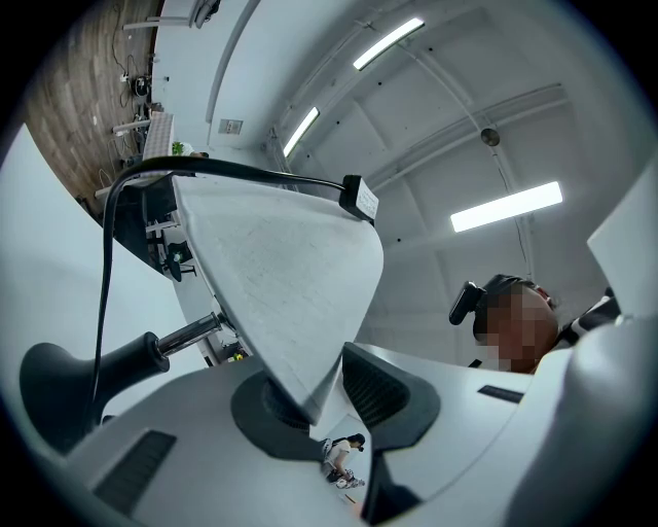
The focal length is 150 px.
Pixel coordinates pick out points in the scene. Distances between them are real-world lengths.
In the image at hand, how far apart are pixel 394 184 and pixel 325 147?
1718 mm

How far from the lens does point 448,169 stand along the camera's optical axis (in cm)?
167.6

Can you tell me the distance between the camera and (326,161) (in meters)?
2.937

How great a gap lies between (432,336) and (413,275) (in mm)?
1356

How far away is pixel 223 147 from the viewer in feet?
10.085

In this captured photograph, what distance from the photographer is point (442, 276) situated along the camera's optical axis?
2.251 metres

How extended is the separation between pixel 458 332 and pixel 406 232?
2116 millimetres

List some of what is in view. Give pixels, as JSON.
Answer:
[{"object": "shade", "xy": [279, 269]}]

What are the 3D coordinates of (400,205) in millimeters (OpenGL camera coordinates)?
(1169, 989, -2361)

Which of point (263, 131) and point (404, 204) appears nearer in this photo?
point (404, 204)

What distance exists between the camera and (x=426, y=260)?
237.4 cm

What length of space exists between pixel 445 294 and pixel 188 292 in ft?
14.922

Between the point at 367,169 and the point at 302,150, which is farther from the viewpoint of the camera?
the point at 302,150

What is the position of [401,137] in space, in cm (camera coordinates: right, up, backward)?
(110.2, 197.0, -187.6)

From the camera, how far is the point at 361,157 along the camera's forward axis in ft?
7.987

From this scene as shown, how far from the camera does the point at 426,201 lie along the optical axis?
206.1 centimetres

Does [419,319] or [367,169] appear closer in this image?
[367,169]

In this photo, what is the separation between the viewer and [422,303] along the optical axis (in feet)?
8.673
